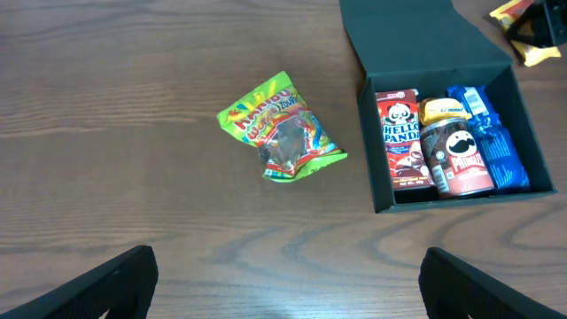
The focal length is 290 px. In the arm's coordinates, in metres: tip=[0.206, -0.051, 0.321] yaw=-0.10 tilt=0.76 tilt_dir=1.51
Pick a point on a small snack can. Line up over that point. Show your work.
Small snack can: at (454, 158)
Going straight down, the gripper lands at: (292, 251)
Gap right in the image ~ 0.207 m
Gap up in the image ~ 0.116 m
Image right, in the arm's axes = (cos(yaw), sin(yaw)) = (cos(-0.10), sin(-0.10)) = (0.995, -0.100)
Image up, in the arm's axes = (-sin(yaw), cos(yaw)) = (0.100, 0.995)
Move = gap right * image right + gap up * image up = 0.207 * (0.995, -0.100) + 0.116 * (0.100, 0.995) = (0.218, 0.095) m
Goal = tip + move = (0.206, -0.051) + (0.218, 0.095) = (0.424, 0.044) m
Distance to move = sqrt(0.218**2 + 0.095**2) = 0.238 m
Lined up before the move (within 0.02 m)? 0.238 >= 0.02, so no
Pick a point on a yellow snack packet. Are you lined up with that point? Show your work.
Yellow snack packet: at (438, 109)
Going straight down, the gripper lands at: (292, 251)
Gap right in the image ~ 0.203 m
Gap up in the image ~ 0.191 m
Image right, in the arm's axes = (cos(yaw), sin(yaw)) = (cos(-0.10), sin(-0.10)) = (0.995, -0.100)
Image up, in the arm's axes = (-sin(yaw), cos(yaw)) = (0.100, 0.995)
Move = gap right * image right + gap up * image up = 0.203 * (0.995, -0.100) + 0.191 * (0.100, 0.995) = (0.221, 0.170) m
Goal = tip + move = (0.206, -0.051) + (0.221, 0.170) = (0.427, 0.119) m
Distance to move = sqrt(0.221**2 + 0.170**2) = 0.279 m
Lined up (within 0.02 m)? 0.279 >= 0.02, so no
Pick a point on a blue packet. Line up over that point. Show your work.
Blue packet: at (491, 134)
Going straight down, the gripper lands at: (292, 251)
Gap right in the image ~ 0.272 m
Gap up in the image ~ 0.155 m
Image right, in the arm's axes = (cos(yaw), sin(yaw)) = (cos(-0.10), sin(-0.10)) = (0.995, -0.100)
Image up, in the arm's axes = (-sin(yaw), cos(yaw)) = (0.100, 0.995)
Move = gap right * image right + gap up * image up = 0.272 * (0.995, -0.100) + 0.155 * (0.100, 0.995) = (0.286, 0.127) m
Goal = tip + move = (0.206, -0.051) + (0.286, 0.127) = (0.492, 0.076) m
Distance to move = sqrt(0.286**2 + 0.127**2) = 0.313 m
Lined up before the move (within 0.02 m)? 0.313 >= 0.02, so no
